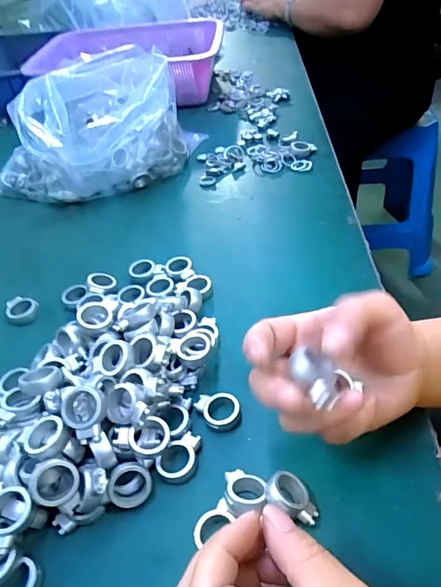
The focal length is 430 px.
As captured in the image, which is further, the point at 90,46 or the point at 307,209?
the point at 90,46

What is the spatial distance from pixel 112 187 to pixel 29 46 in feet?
1.900

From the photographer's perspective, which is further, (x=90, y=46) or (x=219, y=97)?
(x=90, y=46)

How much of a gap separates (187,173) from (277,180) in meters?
0.124

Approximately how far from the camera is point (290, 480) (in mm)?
259

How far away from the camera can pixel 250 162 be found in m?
0.580

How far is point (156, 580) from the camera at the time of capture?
0.797 ft

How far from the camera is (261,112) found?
688 mm

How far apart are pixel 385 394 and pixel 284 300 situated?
170 mm

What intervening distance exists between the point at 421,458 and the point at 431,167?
1134 millimetres

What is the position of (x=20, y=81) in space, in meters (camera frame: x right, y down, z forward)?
(-0.319, -0.344, 0.762)

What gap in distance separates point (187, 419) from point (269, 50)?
84.6 centimetres

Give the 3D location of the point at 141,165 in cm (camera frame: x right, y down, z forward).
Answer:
(-9.4, -15.8, 55.8)

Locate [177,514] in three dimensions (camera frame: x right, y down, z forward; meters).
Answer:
(-0.025, 0.138, 0.269)

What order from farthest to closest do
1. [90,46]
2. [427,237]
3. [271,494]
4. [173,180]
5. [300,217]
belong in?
[427,237] → [90,46] → [173,180] → [300,217] → [271,494]

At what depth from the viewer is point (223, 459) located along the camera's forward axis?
28.7 cm

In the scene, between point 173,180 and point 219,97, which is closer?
point 173,180

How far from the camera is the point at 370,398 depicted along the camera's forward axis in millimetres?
247

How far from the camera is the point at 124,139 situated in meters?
0.542

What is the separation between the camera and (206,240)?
493 millimetres

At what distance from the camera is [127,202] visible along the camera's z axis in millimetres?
564

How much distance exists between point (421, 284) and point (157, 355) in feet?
4.096

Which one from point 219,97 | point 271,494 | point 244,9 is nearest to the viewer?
point 271,494
